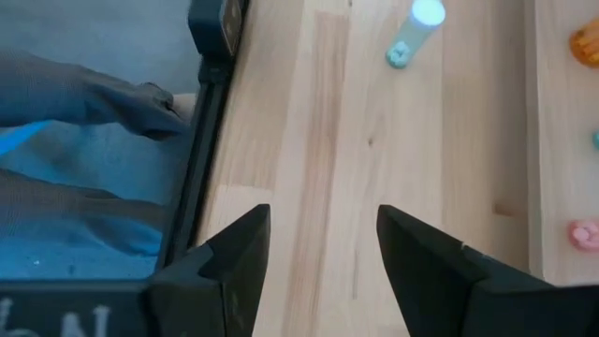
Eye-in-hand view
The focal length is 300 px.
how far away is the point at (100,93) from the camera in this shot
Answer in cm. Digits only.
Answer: 68.9
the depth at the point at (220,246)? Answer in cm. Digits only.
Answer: 7.2
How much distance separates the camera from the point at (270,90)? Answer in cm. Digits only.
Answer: 26.9
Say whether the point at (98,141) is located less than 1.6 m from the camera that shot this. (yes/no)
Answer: Yes.
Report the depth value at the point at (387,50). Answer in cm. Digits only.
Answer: 28.9
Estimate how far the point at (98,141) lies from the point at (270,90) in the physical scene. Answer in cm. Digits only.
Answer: 105.8
